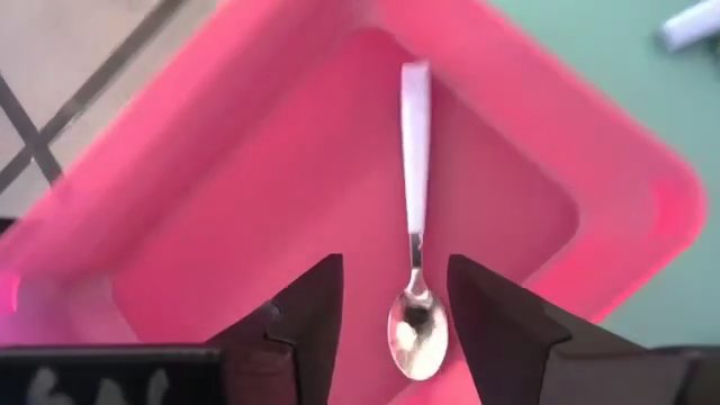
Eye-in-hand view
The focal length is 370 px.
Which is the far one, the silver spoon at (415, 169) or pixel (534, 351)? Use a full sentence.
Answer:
Comparing the silver spoon at (415, 169) with pixel (534, 351), the object at greater depth is the silver spoon at (415, 169).
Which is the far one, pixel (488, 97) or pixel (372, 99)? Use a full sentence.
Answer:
Comparing pixel (488, 97) with pixel (372, 99), the object at greater depth is pixel (372, 99).
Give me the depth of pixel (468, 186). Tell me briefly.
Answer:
The z-distance from the camera to pixel (468, 186) is 0.189 meters.
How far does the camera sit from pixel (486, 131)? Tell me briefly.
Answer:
The camera is separated from pixel (486, 131) by 0.188 meters.
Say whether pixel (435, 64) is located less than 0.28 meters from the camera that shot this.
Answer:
yes
